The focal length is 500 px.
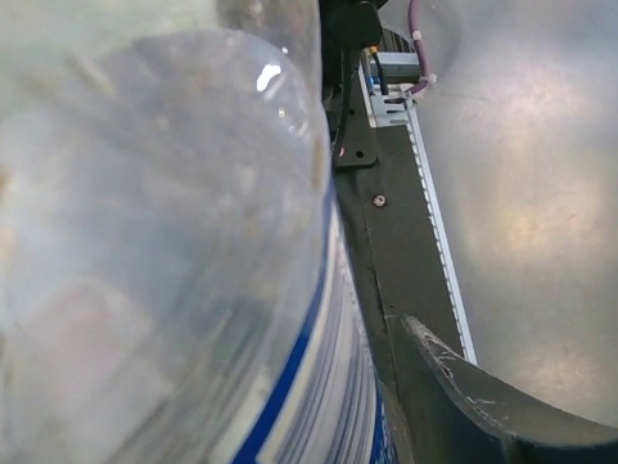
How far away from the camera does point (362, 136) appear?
42.8 cm

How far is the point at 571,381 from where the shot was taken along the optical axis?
39.5 centimetres

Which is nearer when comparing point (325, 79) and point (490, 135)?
point (325, 79)

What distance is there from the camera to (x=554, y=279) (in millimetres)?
424

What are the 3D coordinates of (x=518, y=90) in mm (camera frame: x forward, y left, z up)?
(490, -204, 137)

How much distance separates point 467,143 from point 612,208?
6.06 inches

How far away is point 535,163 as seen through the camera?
463mm

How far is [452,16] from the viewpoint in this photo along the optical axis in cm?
50.6

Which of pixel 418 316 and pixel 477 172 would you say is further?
pixel 477 172

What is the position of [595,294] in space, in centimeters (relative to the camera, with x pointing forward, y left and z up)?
(42.7, -25.0, -5.5)

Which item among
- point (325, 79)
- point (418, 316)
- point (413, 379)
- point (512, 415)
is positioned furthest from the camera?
point (325, 79)

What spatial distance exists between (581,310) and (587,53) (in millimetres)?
283

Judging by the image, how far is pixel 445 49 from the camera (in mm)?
488

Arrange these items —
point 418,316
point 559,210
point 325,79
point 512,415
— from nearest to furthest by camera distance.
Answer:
point 512,415 < point 418,316 < point 325,79 < point 559,210

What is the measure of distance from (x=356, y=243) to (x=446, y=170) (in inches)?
4.44

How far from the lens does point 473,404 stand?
89mm

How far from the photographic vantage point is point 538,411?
0.271 ft

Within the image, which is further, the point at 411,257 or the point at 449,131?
the point at 449,131

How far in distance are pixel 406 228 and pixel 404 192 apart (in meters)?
0.032

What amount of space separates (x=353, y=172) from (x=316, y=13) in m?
0.127

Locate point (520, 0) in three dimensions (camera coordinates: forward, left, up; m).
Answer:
(0.535, -0.223, 0.243)

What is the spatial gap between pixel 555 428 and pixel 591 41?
0.581m

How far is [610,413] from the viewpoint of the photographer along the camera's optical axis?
392 millimetres
